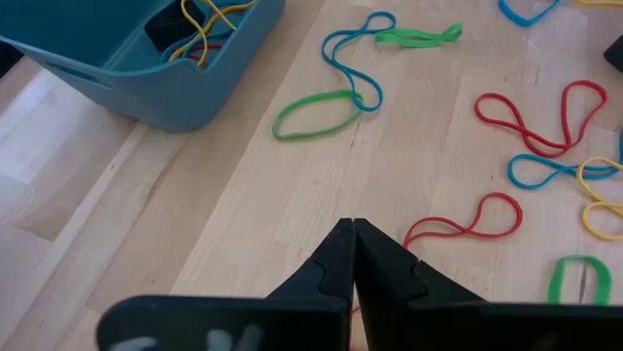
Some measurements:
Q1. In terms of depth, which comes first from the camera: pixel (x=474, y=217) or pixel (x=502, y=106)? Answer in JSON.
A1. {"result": "pixel (x=474, y=217)"}

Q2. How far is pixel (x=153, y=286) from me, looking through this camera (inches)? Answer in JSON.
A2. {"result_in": 7.9}

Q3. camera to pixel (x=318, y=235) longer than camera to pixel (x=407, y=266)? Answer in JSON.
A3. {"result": true}

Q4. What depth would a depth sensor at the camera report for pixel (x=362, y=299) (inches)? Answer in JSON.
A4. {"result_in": 3.6}

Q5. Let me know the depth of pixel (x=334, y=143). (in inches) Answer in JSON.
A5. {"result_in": 9.5}

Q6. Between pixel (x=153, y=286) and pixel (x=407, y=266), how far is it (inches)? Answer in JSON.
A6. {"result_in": 7.3}

